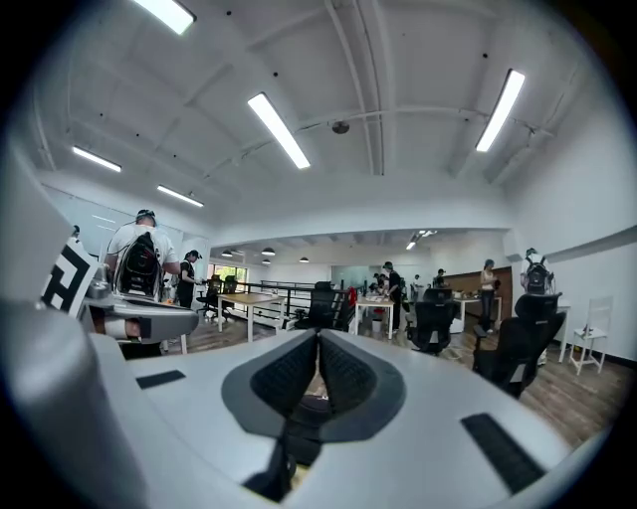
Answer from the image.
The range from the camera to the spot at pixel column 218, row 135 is 7.2 ft.
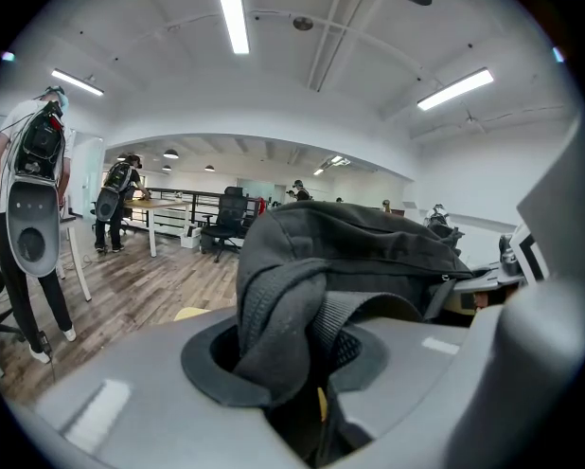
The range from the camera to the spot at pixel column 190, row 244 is 7.3 ft.
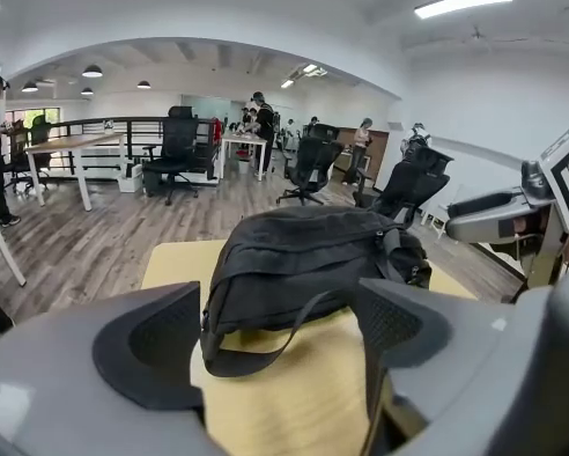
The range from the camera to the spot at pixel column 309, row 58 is 6.3 ft.
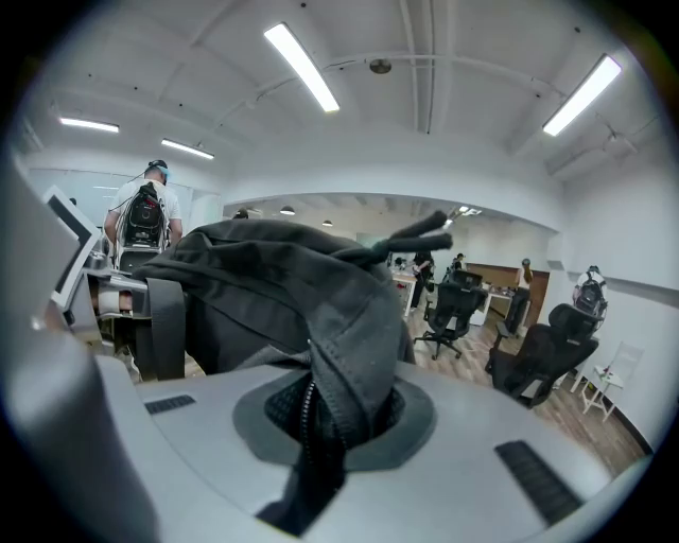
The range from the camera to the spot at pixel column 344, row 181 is 9.3 ft.
